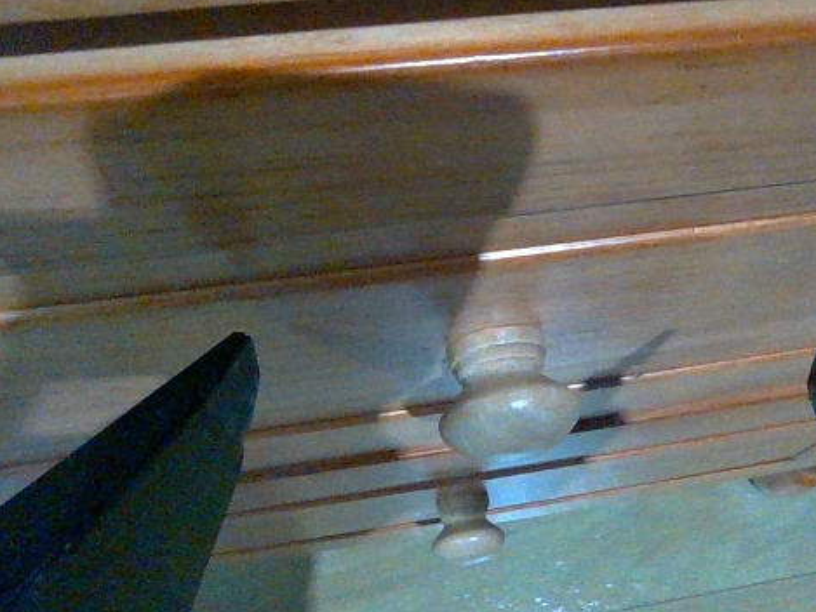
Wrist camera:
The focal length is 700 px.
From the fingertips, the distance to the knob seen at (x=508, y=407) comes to 1.1cm.
